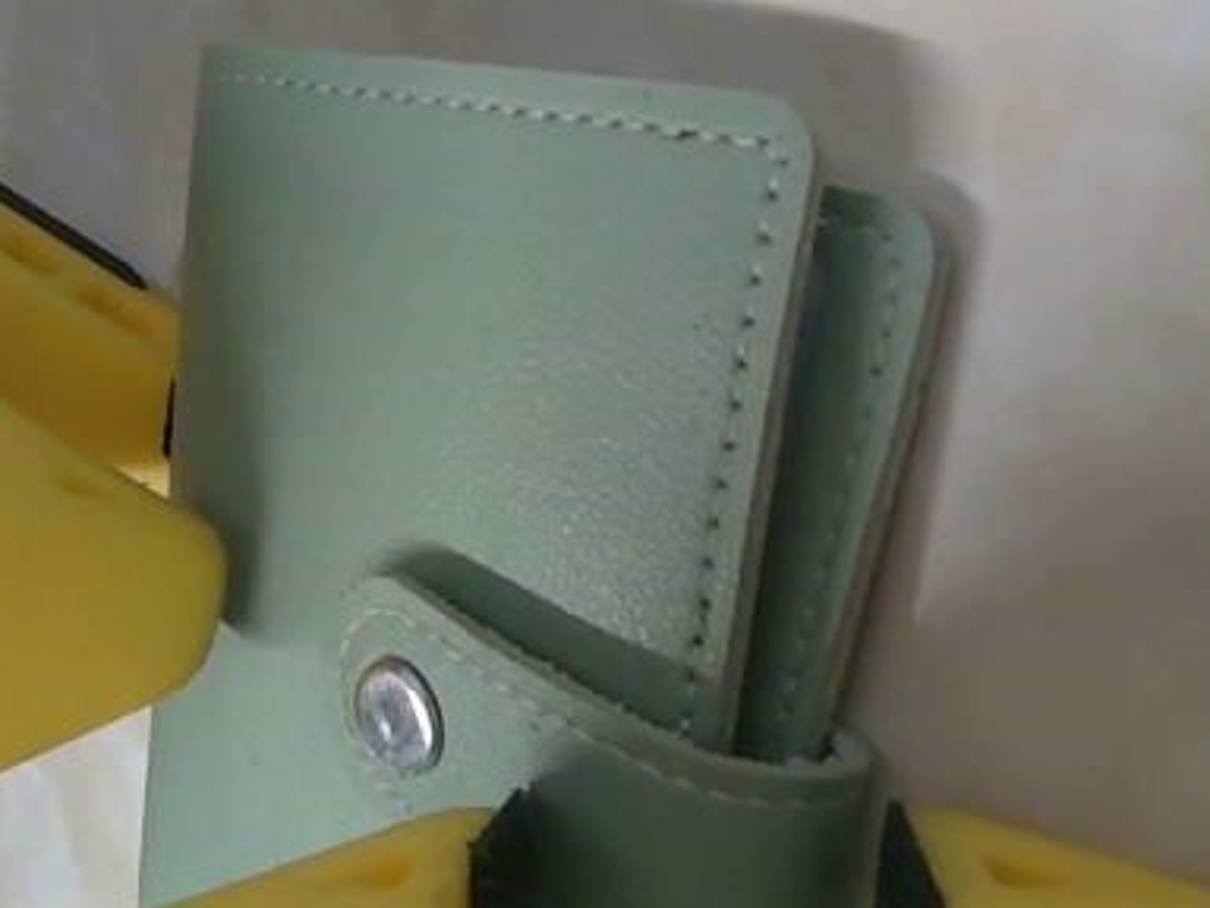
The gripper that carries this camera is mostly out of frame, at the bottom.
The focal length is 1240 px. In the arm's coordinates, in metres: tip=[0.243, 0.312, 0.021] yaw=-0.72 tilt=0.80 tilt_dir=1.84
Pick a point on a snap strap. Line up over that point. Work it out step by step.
Snap strap: pixel (679, 846)
Where the gripper would land: (702, 869)
Gap right in the picture ~ 0.003 m
Gap up in the picture ~ 0.004 m
Picture right, in the arm's axes = (cos(yaw), sin(yaw)) = (cos(-0.72), sin(-0.72)) = (0.752, -0.659)
Picture up, in the arm's axes = (-sin(yaw), cos(yaw)) = (0.659, 0.752)
Move = gap right * picture right + gap up * picture up = 0.003 * (0.752, -0.659) + 0.004 * (0.659, 0.752) = (0.005, 0.001) m
Target = tip + move = (0.243, 0.312) + (0.005, 0.001) = (0.248, 0.313) m
Distance to move = sqrt(0.005**2 + 0.001**2) = 0.005 m
Lined up before the move (within 0.02 m)? 0.005 < 0.02, so yes
